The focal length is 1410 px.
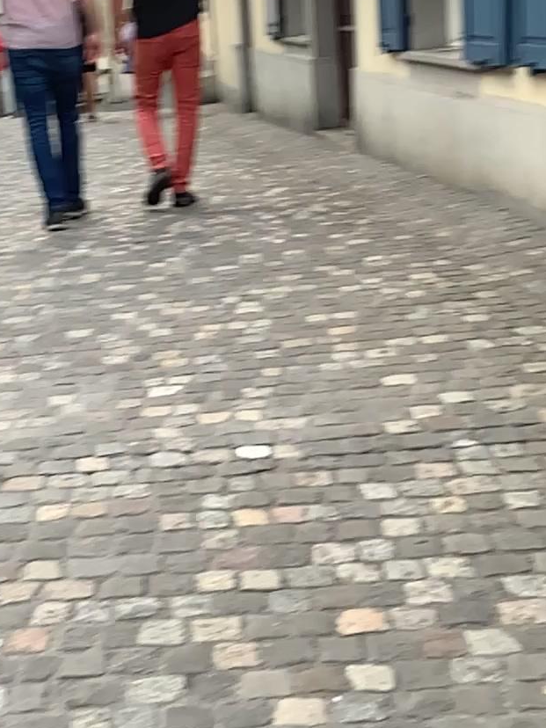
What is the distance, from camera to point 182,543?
3.17 m

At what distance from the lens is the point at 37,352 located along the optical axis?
4.69m

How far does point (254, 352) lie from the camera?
15.0 feet

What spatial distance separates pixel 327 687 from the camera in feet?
8.50

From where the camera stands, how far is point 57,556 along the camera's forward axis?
3135 millimetres

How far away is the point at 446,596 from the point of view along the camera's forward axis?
2.90m

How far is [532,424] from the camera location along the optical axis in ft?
12.4
